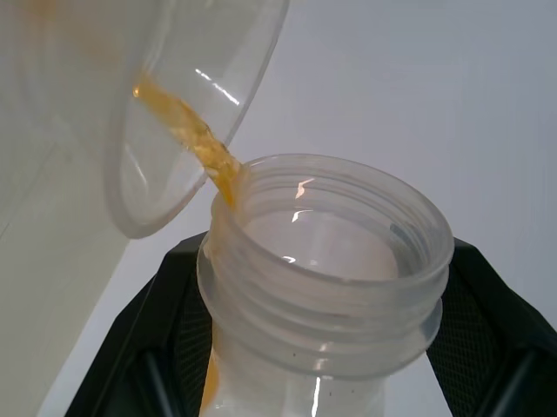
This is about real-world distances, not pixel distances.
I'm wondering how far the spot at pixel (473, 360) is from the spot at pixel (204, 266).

Approx. 0.057 metres.

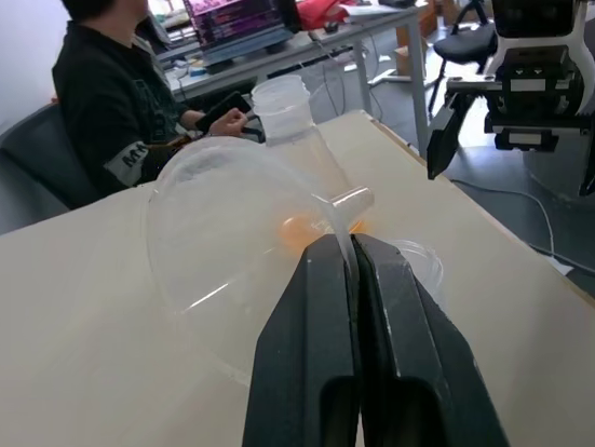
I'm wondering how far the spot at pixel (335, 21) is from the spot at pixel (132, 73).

Approx. 0.720 metres.

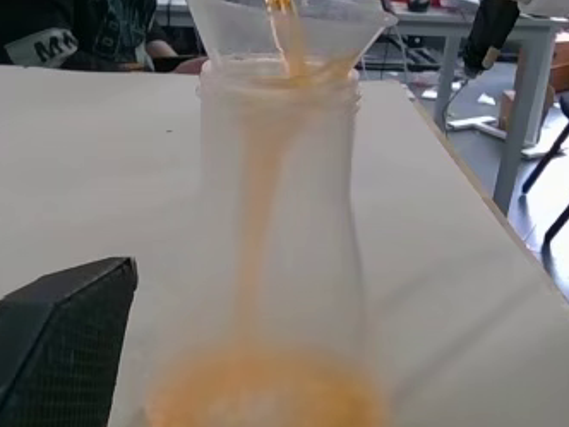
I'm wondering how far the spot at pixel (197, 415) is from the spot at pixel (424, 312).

Approx. 0.125 metres.

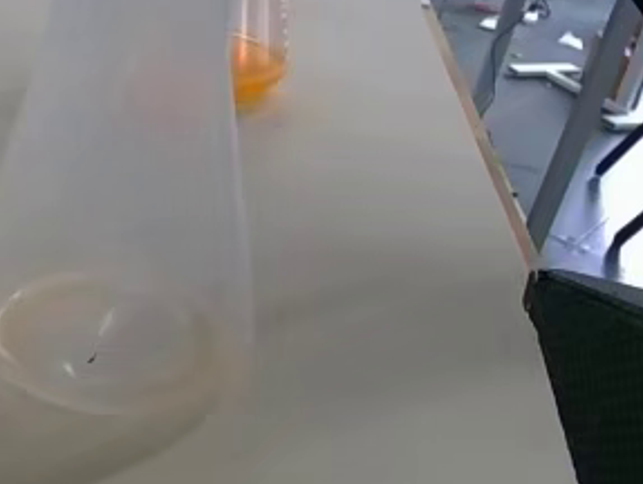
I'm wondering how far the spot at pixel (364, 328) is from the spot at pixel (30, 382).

Approx. 0.108 metres.

